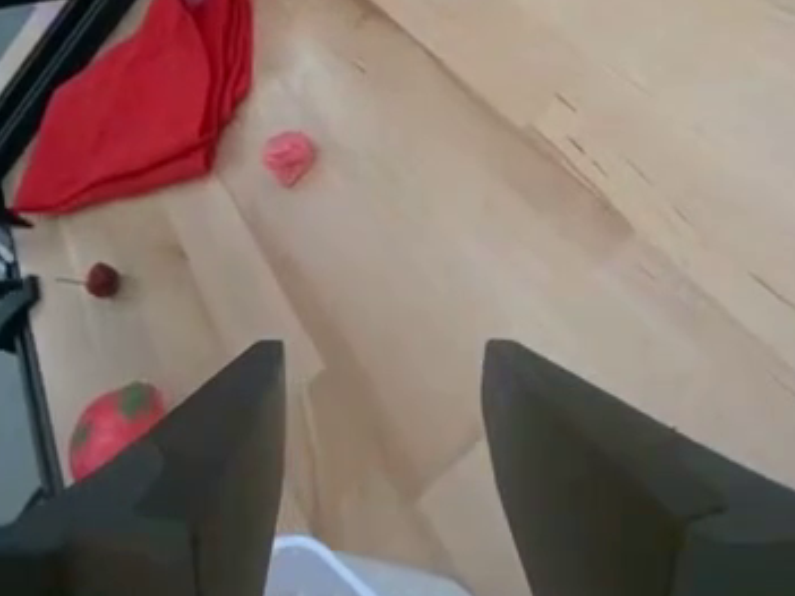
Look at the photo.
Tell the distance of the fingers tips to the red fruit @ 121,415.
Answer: 29.4 cm.
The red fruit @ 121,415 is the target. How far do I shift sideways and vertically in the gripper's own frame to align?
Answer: Left by 11.5 cm, down by 15.8 cm.
